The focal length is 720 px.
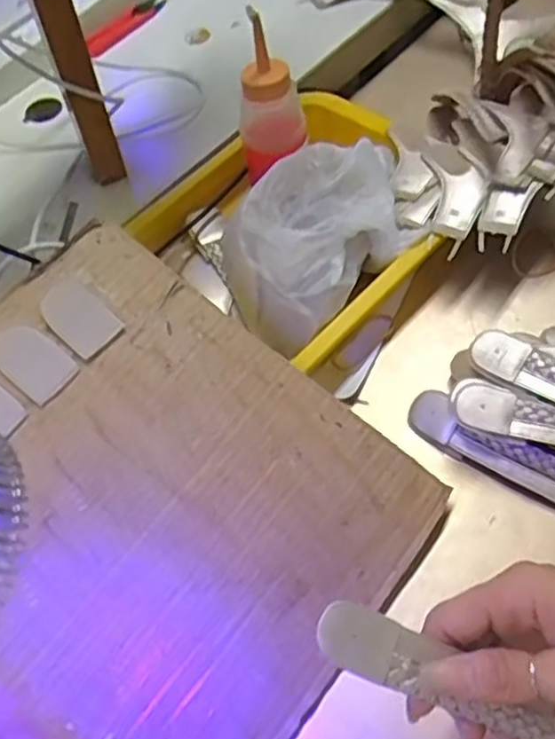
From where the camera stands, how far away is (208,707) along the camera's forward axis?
14.42 inches

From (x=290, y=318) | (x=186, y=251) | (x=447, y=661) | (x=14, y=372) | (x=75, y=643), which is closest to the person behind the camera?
(x=447, y=661)

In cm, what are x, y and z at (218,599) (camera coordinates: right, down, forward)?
(-3.2, 12.7, 38.8)

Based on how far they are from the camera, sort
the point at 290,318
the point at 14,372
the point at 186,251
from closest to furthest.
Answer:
the point at 14,372 → the point at 290,318 → the point at 186,251

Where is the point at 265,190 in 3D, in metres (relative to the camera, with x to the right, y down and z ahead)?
(-0.008, -0.123, 0.502)

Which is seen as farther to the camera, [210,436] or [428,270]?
[428,270]

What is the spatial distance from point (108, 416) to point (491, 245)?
0.924 feet

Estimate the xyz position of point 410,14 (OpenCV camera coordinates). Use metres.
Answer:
(0.124, -0.331, 0.692)

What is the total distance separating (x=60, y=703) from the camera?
360 mm

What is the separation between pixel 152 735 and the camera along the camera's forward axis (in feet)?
1.18

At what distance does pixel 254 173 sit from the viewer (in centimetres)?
56.6

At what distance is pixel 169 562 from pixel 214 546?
0.03m

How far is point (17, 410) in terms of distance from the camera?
41.0 centimetres

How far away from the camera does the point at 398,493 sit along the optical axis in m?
0.42

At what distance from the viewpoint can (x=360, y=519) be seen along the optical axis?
1.355ft

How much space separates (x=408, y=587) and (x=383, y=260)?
22.9 cm

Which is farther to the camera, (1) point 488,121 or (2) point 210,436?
(1) point 488,121

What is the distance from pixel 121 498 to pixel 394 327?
0.23m

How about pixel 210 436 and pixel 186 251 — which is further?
pixel 186 251

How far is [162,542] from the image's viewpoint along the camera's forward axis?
39.6cm

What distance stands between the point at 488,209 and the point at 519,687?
331 millimetres

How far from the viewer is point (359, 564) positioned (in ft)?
1.33

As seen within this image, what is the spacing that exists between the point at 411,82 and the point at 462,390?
0.38 meters
